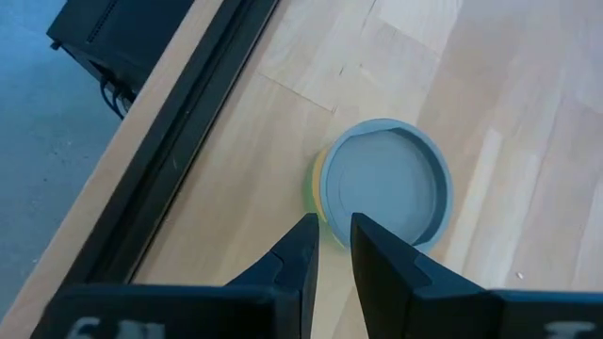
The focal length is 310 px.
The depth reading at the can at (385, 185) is 5.5 inches.
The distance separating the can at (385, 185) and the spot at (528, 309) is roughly 4.1 inches.
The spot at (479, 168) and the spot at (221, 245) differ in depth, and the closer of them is the spot at (221, 245).
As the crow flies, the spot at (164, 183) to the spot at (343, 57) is 4.5 inches.
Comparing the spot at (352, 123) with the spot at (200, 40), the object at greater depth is the spot at (352, 123).
